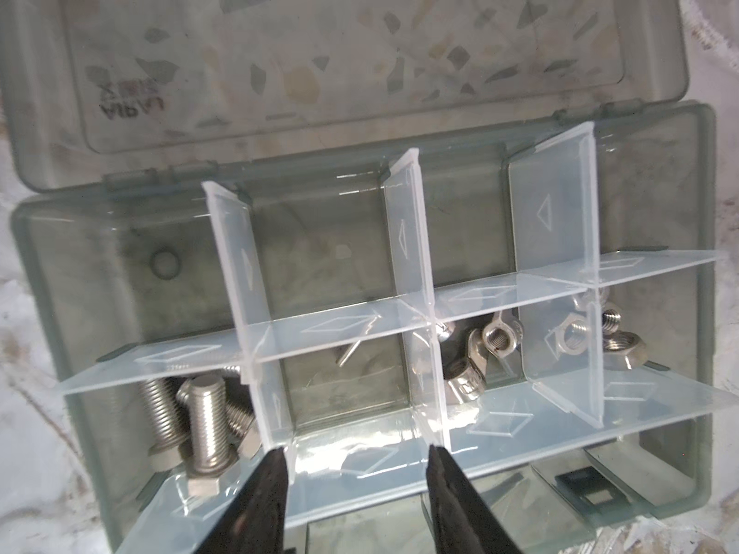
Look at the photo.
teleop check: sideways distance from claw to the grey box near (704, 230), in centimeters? right: 16.7 cm
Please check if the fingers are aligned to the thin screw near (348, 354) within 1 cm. no
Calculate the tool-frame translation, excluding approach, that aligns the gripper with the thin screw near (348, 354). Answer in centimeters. left: 0.6 cm and down: 2.7 cm
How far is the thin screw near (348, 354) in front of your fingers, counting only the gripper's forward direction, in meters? 0.087 m
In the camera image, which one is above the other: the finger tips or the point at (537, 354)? the point at (537, 354)
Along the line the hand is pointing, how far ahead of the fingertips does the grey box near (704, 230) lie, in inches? 3.2 in
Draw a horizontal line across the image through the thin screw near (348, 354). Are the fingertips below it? yes
